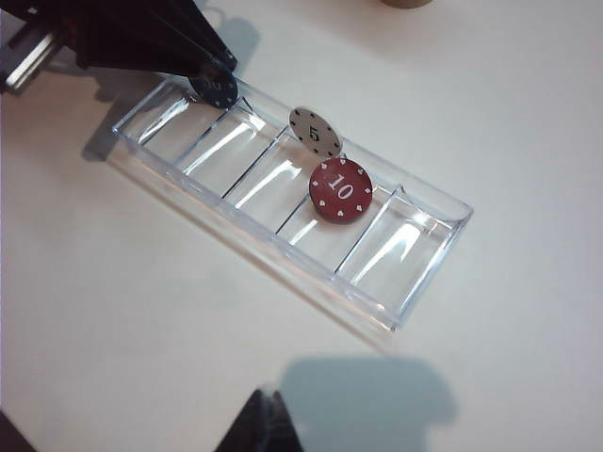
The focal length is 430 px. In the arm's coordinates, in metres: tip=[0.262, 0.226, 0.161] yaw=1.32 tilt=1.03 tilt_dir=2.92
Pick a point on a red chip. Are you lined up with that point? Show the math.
Red chip: pixel (340, 183)
Where the gripper would land if lowered straight down: (302, 424)
Offset right in the picture ~ 0.021 m
Offset up in the picture ~ 0.127 m
Picture right, in the arm's axes = (cos(yaw), sin(yaw)) = (cos(1.32), sin(1.32)) = (0.248, 0.969)
Picture up, in the arm's axes = (-sin(yaw), cos(yaw)) = (-0.969, 0.248)
Move = offset right * picture right + offset up * picture up = 0.021 * (0.248, 0.969) + 0.127 * (-0.969, 0.248) = (-0.118, 0.052) m
New position = tip + move = (0.262, 0.226) + (-0.118, 0.052) = (0.144, 0.278) m
Distance to move = sqrt((-0.118)**2 + 0.052**2) = 0.129 m
Lined up (within 0.02 m)? 0.129 >= 0.02, so no
